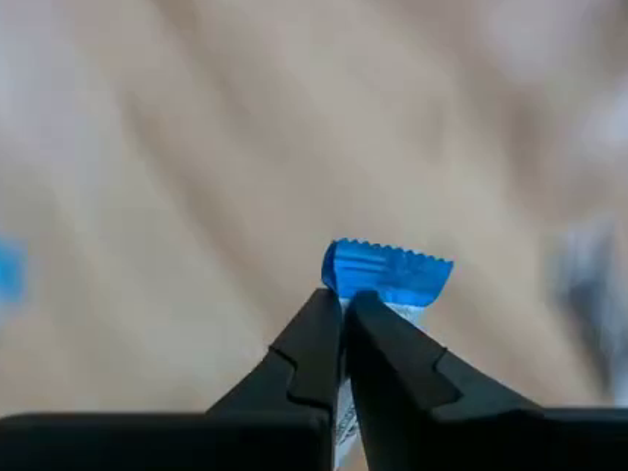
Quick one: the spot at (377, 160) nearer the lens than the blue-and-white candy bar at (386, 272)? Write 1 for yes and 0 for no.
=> 0
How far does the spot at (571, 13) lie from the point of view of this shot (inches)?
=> 10.7 inches
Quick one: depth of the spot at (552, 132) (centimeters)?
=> 25.0 centimeters
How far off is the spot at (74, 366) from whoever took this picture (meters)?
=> 0.205 meters
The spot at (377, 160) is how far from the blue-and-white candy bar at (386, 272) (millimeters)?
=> 139 millimeters
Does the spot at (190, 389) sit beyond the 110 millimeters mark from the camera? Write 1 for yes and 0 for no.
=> 1
